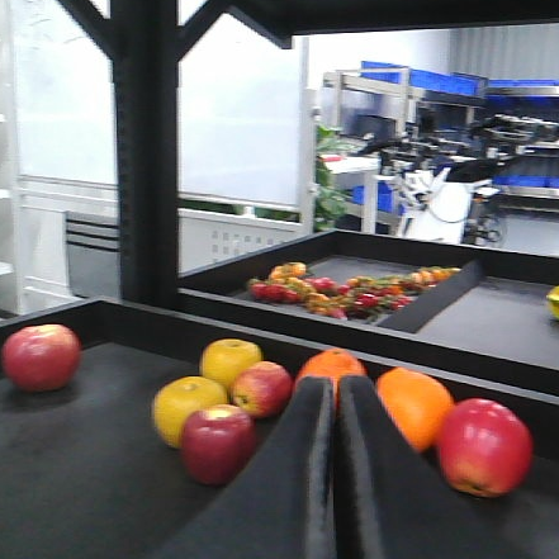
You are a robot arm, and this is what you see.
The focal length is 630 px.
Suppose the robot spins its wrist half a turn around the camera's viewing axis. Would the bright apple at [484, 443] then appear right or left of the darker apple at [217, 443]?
left
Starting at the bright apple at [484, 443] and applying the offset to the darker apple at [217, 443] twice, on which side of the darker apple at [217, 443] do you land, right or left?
left
